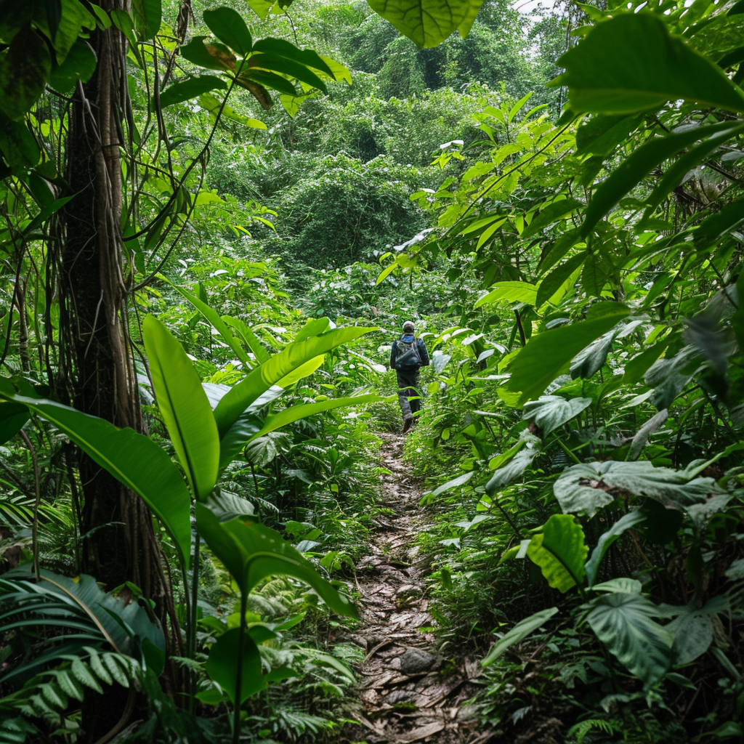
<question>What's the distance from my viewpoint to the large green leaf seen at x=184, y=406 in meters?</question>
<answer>Approximately 2.61 m</answer>
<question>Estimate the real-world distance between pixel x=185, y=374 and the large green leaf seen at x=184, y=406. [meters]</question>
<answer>Approximately 0.12 m</answer>
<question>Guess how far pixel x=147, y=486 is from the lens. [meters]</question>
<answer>Approximately 2.55 m</answer>
